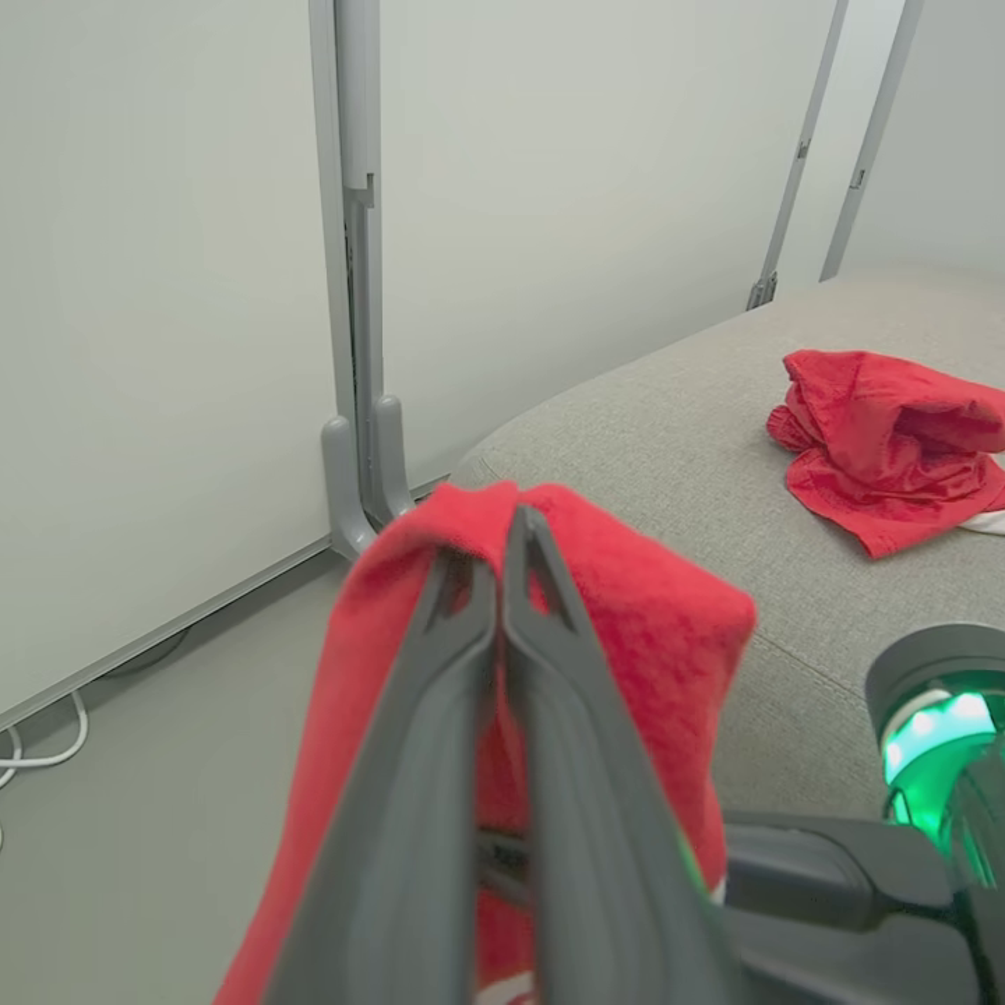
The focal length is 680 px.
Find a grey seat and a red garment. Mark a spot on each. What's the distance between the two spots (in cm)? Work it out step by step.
Grey seat: pixel (649, 437), depth ≈ 57.1 cm
Red garment: pixel (891, 427), depth ≈ 44.1 cm
Offset in the image plane ≈ 13.2 cm
Depth offset = 57.1 − 44.1 = 13.0 cm
Straight-line distance = √(offset in the image plane² + depth offset²) = √(13.2² + 13.0²) = 18.5 cm
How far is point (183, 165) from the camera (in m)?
0.557
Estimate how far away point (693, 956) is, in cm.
5.0
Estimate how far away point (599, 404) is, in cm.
63.6
